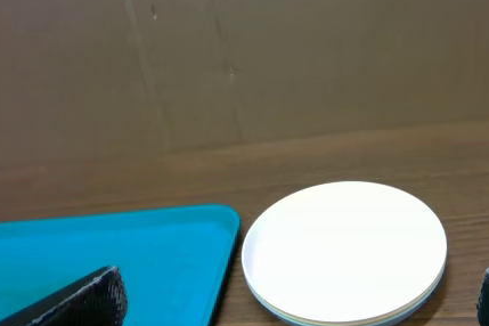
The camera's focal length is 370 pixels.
Which side of the fingers is the white plate at (344, 247) on, and how far over? Use cm. Answer in JSON. Positive means left. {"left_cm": -4.2}
Looking at this photo, what's the depth of the white plate at (344, 247)? Use cm. Answer in JSON. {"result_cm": 35.8}
